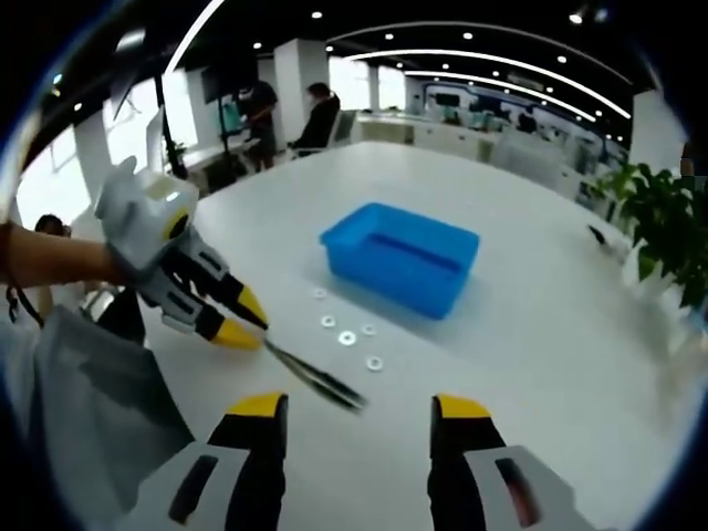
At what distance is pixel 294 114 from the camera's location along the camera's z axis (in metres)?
2.841

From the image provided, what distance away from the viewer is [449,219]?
1.344 ft

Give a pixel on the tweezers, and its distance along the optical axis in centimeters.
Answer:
[315,382], 19.7 centimeters

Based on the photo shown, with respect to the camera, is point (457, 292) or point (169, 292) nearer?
point (169, 292)

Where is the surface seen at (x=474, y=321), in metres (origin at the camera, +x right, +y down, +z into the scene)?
(0.132, 0.045, 0.240)

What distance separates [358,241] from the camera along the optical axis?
0.340 meters

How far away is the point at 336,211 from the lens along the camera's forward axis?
0.436 metres

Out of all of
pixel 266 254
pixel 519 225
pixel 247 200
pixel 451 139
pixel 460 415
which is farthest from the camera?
pixel 451 139

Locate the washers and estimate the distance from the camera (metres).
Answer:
(347, 337), 0.232 metres

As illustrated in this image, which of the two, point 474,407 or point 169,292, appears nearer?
point 474,407

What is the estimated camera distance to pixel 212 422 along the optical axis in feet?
0.522

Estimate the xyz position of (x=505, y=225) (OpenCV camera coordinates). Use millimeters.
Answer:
(304, -117, 405)

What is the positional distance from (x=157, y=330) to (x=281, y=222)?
288 millimetres

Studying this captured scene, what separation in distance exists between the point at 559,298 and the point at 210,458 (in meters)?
0.407

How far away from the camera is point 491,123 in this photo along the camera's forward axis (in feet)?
11.059

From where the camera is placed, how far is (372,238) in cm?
35.6

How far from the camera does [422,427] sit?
0.533 ft

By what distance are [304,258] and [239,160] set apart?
209.8cm

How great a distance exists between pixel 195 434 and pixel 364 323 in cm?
21.3

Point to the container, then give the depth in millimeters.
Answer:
(382,271), 248 millimeters
